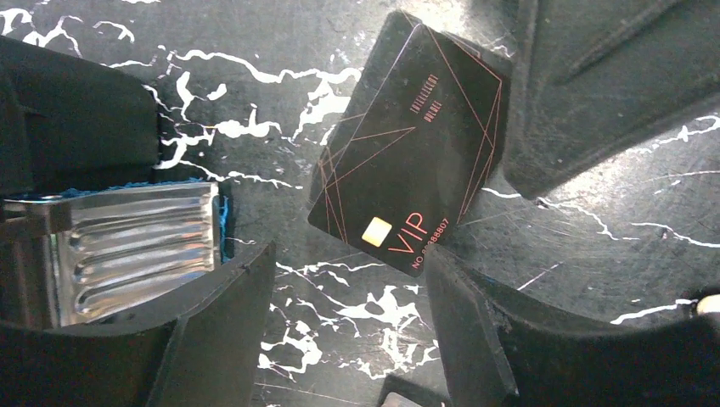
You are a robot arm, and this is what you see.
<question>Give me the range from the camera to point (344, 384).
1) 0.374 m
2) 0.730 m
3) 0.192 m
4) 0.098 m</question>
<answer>3)</answer>
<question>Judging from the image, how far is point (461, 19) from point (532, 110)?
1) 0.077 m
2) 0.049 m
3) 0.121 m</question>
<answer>1)</answer>
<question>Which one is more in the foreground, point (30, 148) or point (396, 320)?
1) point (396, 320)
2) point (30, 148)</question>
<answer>2)</answer>
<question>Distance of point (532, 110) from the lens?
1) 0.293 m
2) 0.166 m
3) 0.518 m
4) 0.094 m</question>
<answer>4)</answer>
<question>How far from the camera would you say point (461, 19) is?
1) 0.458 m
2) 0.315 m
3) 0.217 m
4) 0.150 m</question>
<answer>4)</answer>
